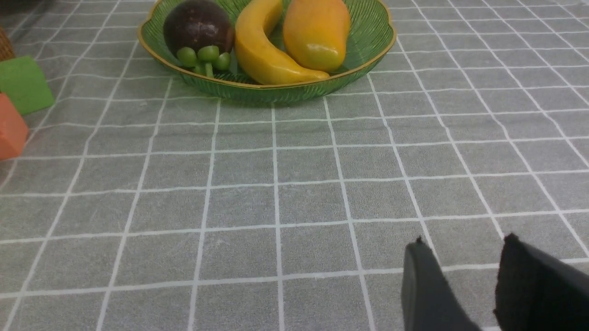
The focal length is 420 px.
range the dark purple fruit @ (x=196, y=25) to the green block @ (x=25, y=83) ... 0.15 metres
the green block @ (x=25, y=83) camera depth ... 0.34 metres
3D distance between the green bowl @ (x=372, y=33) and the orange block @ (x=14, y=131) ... 0.33 metres
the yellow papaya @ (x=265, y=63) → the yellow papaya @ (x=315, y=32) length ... 0.05 metres
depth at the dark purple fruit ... 0.36 metres
